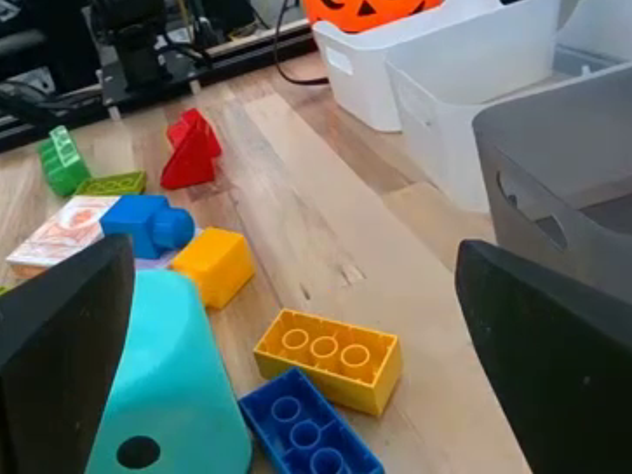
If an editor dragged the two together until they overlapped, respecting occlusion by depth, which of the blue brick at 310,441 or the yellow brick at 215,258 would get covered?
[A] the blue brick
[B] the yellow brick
B

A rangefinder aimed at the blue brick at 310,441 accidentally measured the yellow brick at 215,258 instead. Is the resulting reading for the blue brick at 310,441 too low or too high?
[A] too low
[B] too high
B

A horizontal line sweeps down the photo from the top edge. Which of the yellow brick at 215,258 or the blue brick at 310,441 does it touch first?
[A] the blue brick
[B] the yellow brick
B

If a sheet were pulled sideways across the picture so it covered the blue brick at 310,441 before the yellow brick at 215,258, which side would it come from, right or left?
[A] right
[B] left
A

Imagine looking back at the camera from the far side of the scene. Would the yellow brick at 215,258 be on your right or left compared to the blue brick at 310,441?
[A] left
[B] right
B

